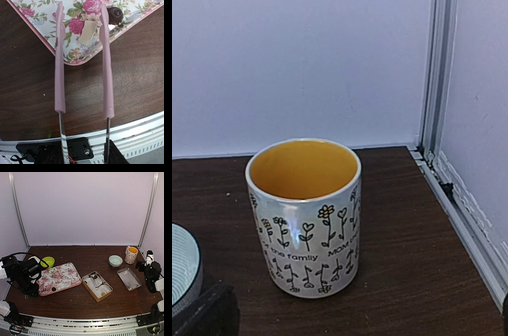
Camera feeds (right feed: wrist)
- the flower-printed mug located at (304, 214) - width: 8.0 centimetres.
